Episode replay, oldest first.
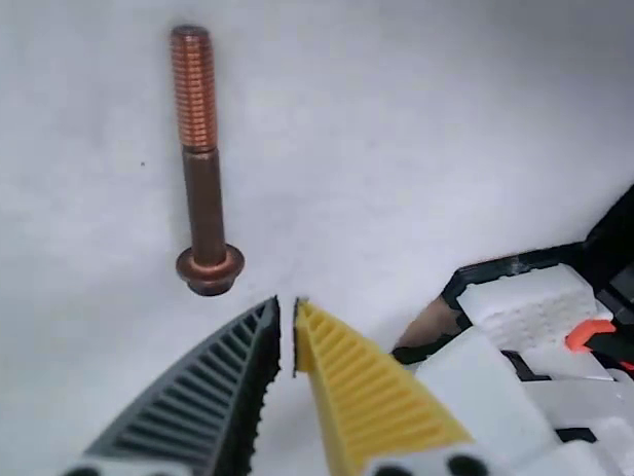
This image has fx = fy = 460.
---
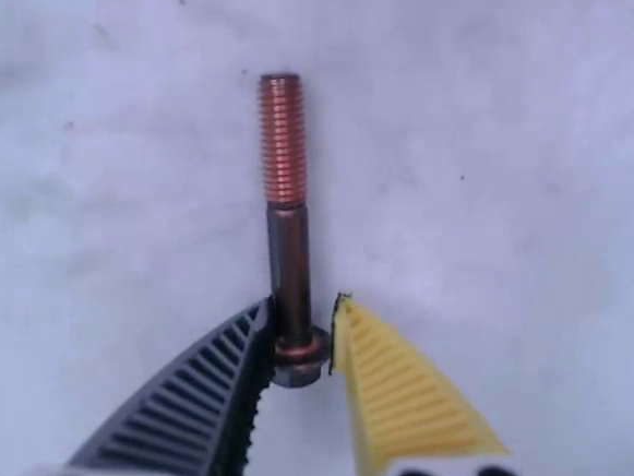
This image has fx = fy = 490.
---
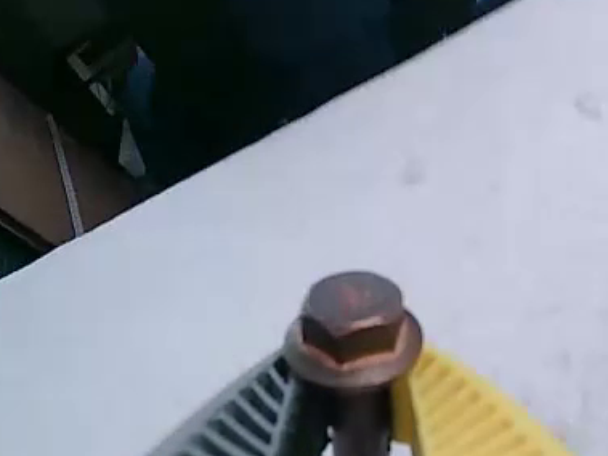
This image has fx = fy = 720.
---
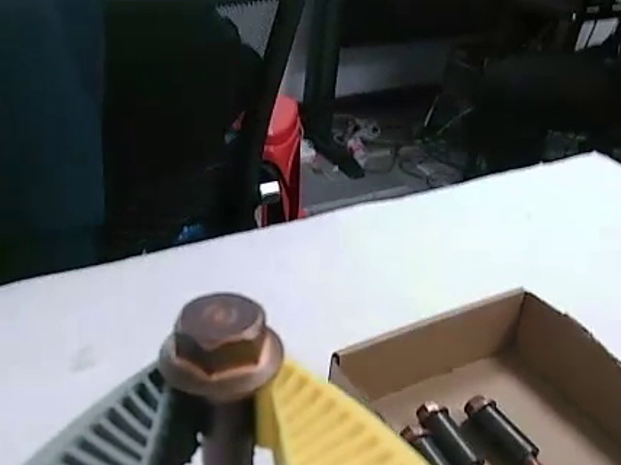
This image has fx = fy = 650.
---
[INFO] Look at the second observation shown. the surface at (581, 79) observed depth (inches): 5.1
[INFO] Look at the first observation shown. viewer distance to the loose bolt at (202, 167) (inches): 5.2
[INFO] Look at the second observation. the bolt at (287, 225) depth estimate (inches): 4.8
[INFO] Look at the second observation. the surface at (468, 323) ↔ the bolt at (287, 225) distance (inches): 2.7
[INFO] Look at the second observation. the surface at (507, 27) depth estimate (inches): 4.8
